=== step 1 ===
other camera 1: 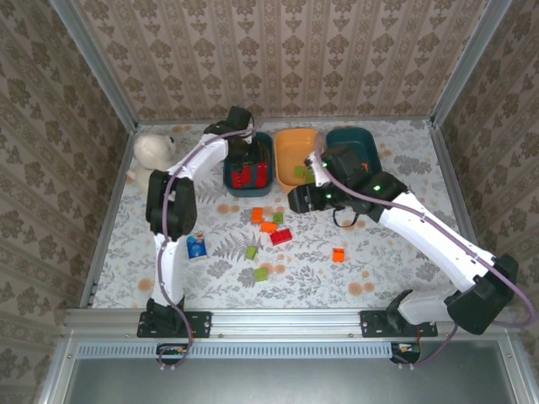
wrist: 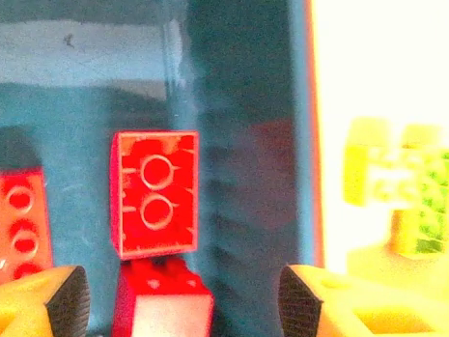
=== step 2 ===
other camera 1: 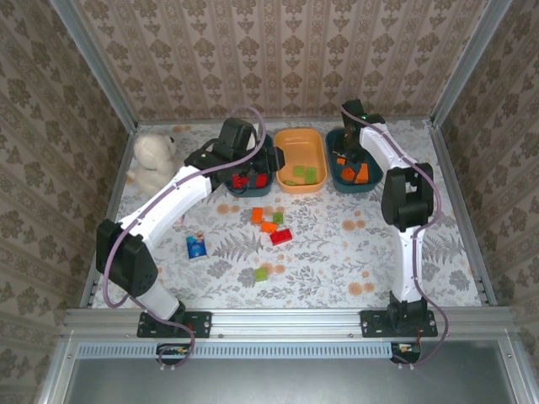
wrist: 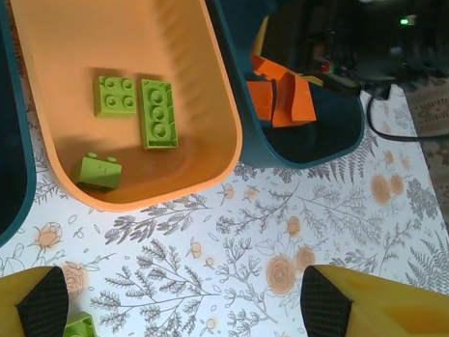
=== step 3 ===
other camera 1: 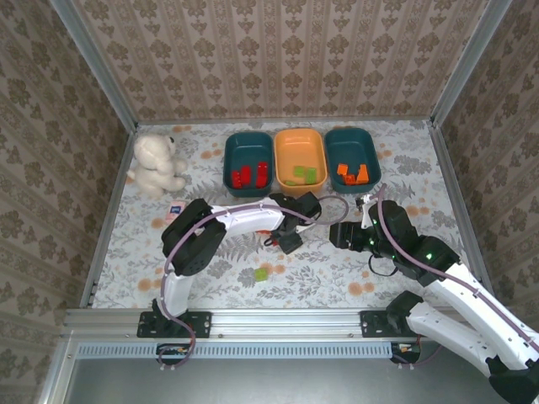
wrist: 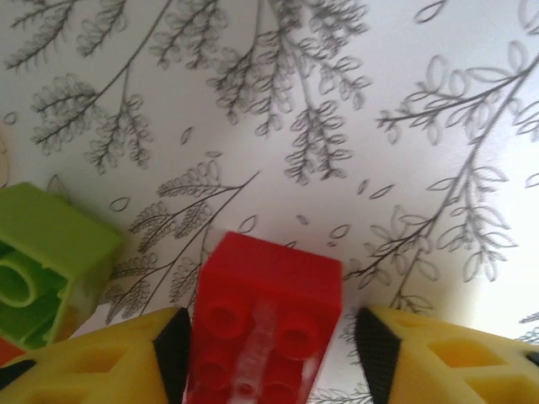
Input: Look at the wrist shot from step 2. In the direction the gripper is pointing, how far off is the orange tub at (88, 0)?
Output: 30.3 cm
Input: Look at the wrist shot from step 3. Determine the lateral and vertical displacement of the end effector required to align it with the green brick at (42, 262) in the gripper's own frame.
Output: 5.2 cm left / 2.9 cm up
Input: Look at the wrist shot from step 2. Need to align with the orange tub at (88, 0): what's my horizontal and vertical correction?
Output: 8.6 cm left / 4.1 cm up
